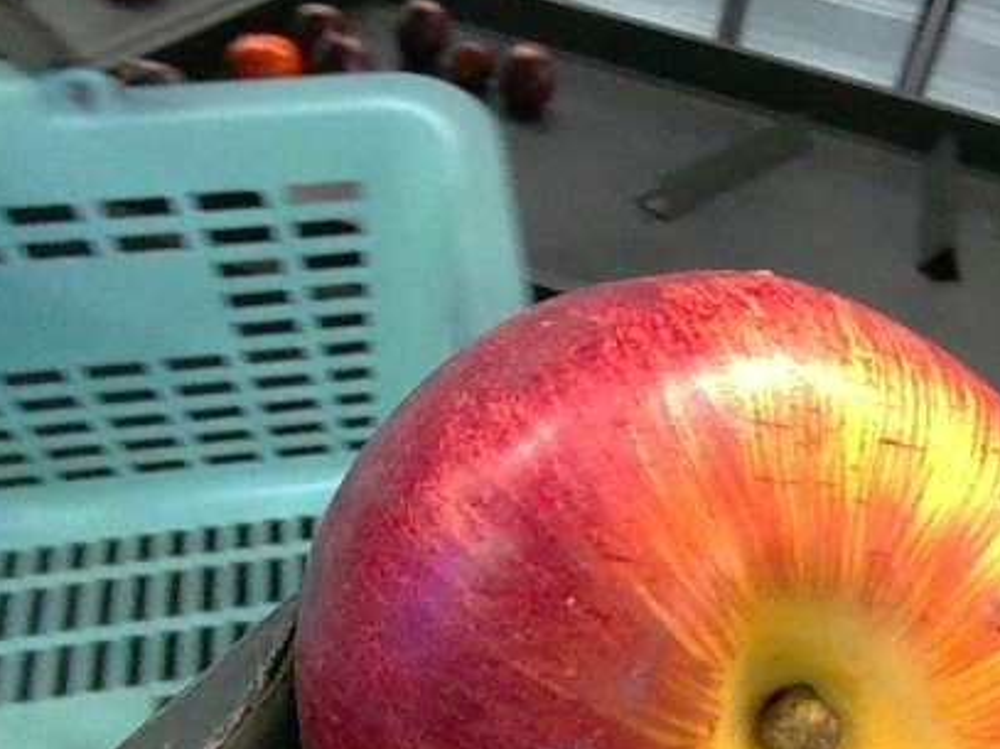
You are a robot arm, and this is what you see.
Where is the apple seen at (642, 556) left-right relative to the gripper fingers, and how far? Left: 0.6cm
